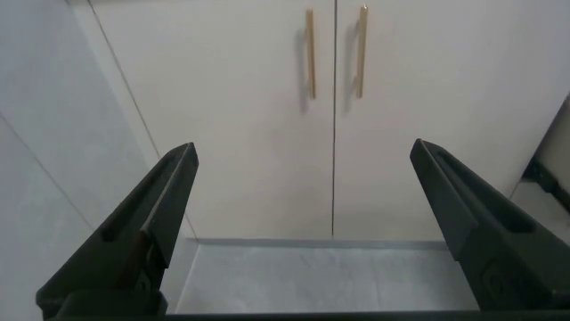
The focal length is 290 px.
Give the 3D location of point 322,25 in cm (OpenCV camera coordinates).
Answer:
(6.2, -23.0, 46.6)

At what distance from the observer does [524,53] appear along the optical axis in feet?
1.541

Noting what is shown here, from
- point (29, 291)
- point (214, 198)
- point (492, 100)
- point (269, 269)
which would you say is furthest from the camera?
point (269, 269)

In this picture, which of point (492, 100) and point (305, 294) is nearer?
point (492, 100)

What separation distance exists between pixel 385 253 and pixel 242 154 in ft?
1.821

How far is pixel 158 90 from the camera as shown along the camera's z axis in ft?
1.843

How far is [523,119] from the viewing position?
1.796 ft

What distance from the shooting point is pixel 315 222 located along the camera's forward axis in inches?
30.62

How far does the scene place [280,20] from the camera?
46.6cm

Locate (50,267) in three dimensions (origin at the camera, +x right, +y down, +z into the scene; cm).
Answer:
(-36.7, 16.0, 43.7)

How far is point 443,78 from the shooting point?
0.505 m

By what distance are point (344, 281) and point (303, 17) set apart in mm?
698

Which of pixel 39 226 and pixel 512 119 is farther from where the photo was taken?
pixel 512 119

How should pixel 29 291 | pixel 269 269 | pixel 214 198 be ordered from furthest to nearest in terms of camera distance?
pixel 269 269, pixel 214 198, pixel 29 291

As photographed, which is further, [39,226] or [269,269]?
[269,269]

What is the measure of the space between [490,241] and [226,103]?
0.541 metres

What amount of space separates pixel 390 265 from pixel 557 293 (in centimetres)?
87.5

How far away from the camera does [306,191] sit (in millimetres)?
705

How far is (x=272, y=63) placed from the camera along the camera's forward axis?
512 mm

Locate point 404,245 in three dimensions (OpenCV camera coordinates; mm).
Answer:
(368, 247, 872)

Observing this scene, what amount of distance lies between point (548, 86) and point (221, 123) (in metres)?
0.617

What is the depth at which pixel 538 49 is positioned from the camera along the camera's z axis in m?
0.465

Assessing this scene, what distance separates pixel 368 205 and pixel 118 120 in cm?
60.5
